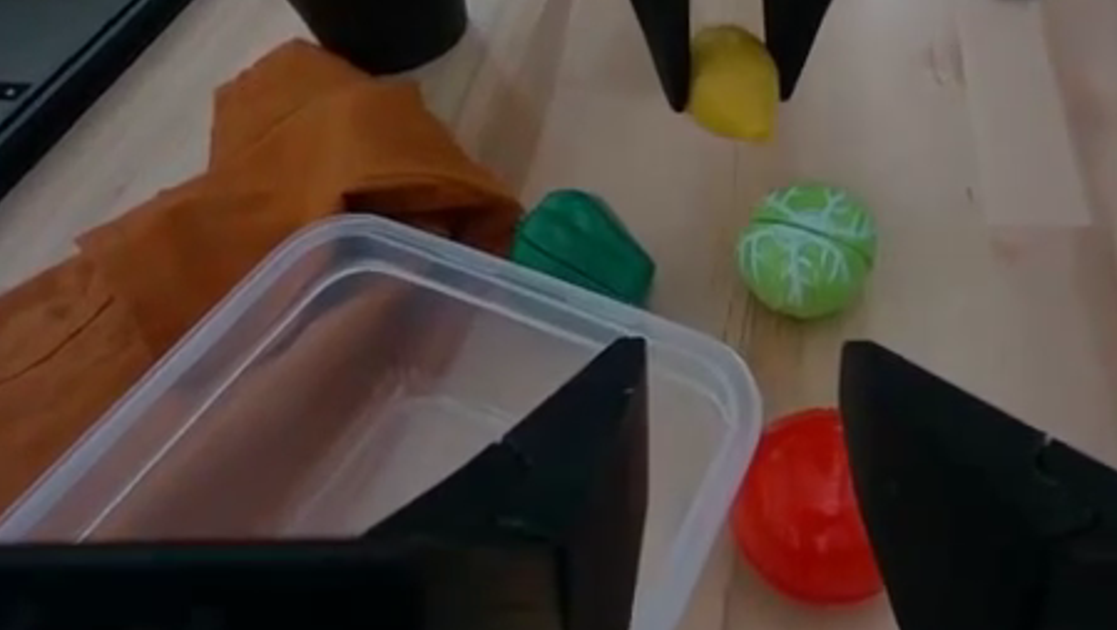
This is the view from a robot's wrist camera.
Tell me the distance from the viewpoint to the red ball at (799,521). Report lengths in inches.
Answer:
8.6in
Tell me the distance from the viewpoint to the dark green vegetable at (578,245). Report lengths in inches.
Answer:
11.6in
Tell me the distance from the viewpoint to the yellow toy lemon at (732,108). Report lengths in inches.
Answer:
12.6in
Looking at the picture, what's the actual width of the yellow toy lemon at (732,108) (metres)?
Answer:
0.034m
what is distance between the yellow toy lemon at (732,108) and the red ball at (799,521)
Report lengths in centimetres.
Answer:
16.4cm
